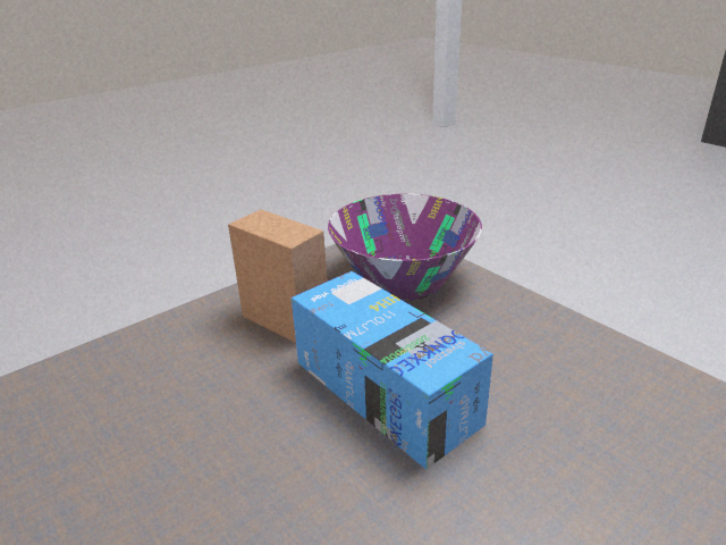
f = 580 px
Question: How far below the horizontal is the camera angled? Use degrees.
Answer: About 30°.

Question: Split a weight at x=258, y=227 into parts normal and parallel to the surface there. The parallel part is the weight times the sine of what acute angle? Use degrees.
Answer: About 1°.

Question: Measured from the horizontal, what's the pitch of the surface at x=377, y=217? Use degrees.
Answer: About 62°.

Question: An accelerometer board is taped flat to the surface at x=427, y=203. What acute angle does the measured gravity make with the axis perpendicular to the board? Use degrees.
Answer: About 64°.

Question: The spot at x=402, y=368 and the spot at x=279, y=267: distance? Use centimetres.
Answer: About 19.3cm.

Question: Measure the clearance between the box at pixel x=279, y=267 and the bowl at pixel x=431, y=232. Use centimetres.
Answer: About 4.0cm.

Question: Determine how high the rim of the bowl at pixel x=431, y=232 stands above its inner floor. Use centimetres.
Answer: About 7.7cm.

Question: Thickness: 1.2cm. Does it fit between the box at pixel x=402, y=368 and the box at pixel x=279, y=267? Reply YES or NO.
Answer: YES.

